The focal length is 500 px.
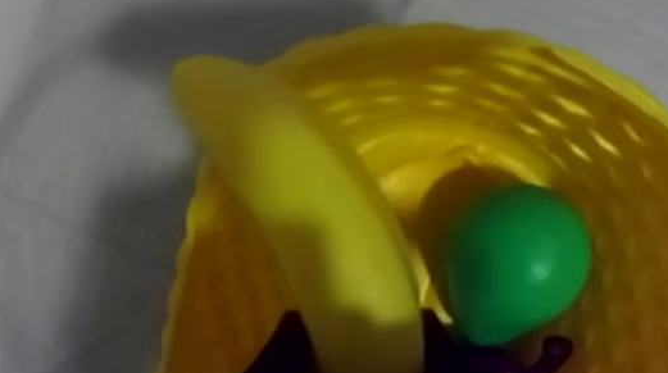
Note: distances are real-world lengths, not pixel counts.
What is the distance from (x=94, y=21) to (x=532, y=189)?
0.29 m

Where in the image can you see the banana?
(300, 226)

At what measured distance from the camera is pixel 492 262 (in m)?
0.20

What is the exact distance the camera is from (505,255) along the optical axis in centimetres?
19.5

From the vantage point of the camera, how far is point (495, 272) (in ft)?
0.64

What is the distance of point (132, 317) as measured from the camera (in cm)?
29.6

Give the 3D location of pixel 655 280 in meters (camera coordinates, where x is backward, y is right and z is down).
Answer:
(-0.166, 0.129, 0.038)

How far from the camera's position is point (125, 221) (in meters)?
0.29

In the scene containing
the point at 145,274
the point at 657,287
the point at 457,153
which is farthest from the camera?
the point at 145,274

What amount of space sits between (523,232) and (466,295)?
0.04 meters

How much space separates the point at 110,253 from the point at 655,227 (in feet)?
0.99

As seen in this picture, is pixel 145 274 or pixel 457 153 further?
pixel 145 274

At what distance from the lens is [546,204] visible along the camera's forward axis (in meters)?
0.20

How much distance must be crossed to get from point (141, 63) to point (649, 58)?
1.038ft

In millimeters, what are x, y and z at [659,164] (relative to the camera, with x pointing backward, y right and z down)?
(-153, 119, -7)

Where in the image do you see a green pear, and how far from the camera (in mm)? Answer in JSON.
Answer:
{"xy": [516, 262], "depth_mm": 193}

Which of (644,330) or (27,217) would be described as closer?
(644,330)

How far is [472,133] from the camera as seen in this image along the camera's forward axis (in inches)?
8.65

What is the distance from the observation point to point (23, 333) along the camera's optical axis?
307mm
